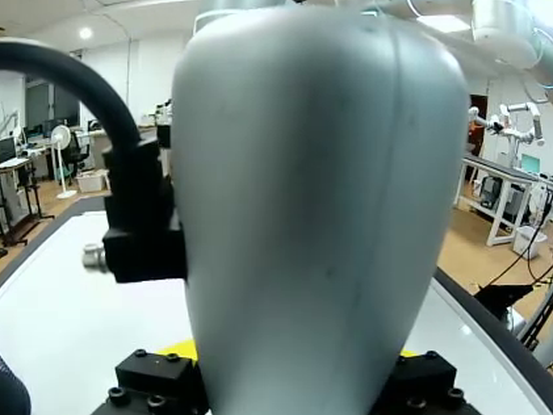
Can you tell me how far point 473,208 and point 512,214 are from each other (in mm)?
874

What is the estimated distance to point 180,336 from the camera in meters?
0.214

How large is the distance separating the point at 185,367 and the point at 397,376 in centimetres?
6.6

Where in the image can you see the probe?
[317,260]

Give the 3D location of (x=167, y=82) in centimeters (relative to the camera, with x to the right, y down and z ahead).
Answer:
(-191.7, -224.4, 429.5)

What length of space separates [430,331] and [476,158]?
11.041ft

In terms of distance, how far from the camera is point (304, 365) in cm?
5.2

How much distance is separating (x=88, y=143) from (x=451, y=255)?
5242 millimetres

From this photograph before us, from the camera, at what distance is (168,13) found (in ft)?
10.373

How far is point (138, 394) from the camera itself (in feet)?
0.202

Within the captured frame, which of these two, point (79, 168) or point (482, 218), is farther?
point (79, 168)

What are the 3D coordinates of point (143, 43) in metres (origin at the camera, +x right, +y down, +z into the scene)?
(-2.378, -2.989, 3.954)

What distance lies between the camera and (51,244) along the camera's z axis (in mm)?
345

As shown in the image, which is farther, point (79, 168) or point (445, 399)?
point (79, 168)

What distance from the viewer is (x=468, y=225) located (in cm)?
263.1

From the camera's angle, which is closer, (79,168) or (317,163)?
(317,163)

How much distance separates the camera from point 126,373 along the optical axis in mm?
65

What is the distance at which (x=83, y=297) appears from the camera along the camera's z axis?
244 millimetres
